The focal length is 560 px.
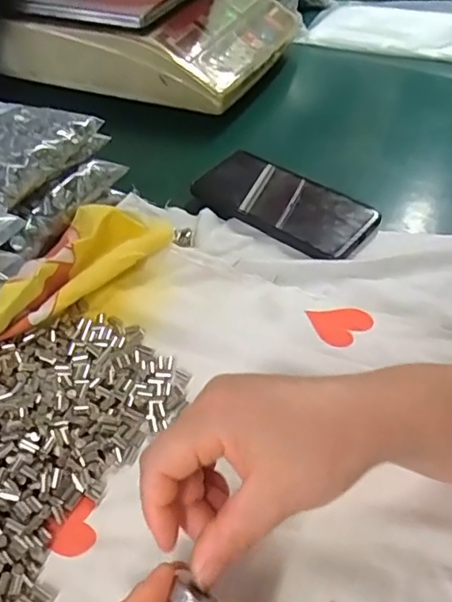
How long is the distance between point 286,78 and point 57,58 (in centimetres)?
30.7

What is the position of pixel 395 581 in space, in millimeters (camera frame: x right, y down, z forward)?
(85, 141, 280)

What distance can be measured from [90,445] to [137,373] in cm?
6.3

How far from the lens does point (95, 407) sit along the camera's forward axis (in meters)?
0.348

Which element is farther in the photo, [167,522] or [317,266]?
[317,266]

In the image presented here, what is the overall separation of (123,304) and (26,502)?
0.166 meters

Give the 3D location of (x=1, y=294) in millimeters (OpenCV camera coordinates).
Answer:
(-154, -4, 374)

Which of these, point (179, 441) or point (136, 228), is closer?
point (179, 441)

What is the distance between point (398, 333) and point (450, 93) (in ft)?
1.389

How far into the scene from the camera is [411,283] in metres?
0.437

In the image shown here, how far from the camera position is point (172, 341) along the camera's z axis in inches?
15.74

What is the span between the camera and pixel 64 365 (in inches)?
14.76

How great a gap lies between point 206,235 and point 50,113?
0.162 metres

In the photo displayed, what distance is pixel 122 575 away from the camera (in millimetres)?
284

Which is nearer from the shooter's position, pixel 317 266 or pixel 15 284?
pixel 15 284

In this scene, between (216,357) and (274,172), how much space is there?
220 millimetres

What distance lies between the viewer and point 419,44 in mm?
756

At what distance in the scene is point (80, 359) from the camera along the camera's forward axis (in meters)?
0.380

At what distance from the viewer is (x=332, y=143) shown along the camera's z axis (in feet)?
2.299

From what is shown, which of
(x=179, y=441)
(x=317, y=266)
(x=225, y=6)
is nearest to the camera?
(x=179, y=441)

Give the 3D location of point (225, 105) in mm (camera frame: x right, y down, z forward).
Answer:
(-2, -212, 613)

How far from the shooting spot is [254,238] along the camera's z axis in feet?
1.602

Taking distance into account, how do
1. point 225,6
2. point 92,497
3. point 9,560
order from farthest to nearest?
point 225,6
point 92,497
point 9,560
